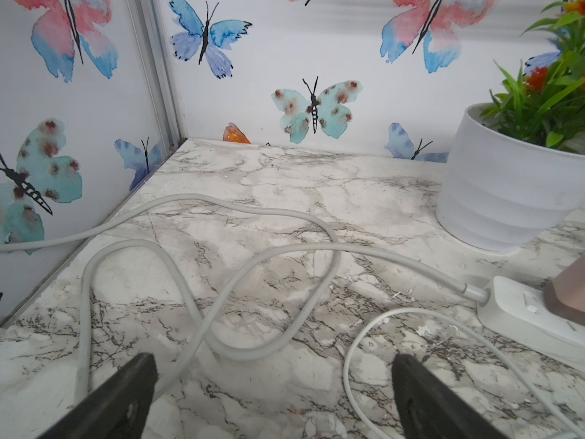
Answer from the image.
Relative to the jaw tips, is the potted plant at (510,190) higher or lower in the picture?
Higher.
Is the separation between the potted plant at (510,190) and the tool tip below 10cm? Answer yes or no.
No.
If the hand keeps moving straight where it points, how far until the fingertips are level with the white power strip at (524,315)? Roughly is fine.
8cm.
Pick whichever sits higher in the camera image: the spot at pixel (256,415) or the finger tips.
The finger tips.
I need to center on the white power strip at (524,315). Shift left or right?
Right.
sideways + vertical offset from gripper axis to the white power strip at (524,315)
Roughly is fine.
Right: 20cm and down: 6cm.
